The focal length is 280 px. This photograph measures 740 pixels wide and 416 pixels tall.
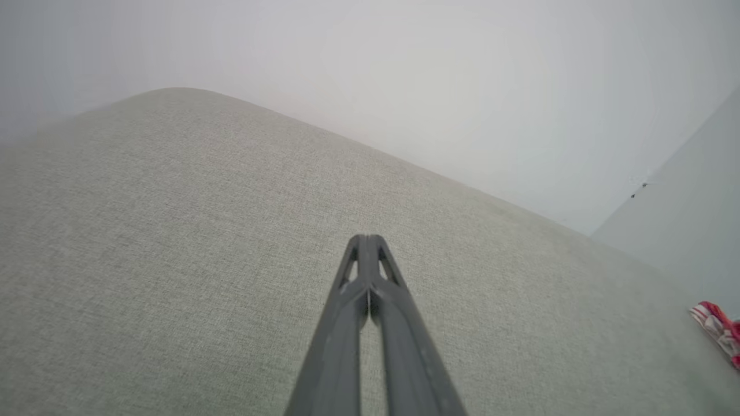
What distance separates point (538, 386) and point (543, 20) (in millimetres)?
604

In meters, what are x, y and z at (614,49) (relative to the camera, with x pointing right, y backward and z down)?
(0.488, -0.550, -0.294)

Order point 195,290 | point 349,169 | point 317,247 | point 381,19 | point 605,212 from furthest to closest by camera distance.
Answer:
point 605,212 > point 381,19 > point 349,169 > point 317,247 > point 195,290

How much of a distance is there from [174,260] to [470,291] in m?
0.251

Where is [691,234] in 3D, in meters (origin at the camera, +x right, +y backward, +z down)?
(0.807, -0.679, 0.093)

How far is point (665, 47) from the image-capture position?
538 mm

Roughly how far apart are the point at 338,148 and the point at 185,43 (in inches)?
17.61

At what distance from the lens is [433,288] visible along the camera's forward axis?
26.2 centimetres

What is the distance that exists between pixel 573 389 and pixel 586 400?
1.3cm

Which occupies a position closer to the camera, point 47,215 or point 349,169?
point 47,215

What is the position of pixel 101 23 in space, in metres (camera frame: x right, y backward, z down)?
(-0.553, -0.570, -0.362)

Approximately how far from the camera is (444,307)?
251 millimetres

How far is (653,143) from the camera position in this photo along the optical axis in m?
0.655

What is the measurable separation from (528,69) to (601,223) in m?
0.507

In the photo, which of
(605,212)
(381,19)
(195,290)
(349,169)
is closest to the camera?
(195,290)

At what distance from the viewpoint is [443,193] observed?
431 millimetres

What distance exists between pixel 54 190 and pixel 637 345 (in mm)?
580

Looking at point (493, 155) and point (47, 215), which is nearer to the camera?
point (47, 215)

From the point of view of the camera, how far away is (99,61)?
61.3 centimetres

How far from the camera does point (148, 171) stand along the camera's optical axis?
0.873 feet

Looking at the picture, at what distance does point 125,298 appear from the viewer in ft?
0.572

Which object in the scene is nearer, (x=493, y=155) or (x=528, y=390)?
(x=528, y=390)

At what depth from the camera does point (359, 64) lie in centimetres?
59.9
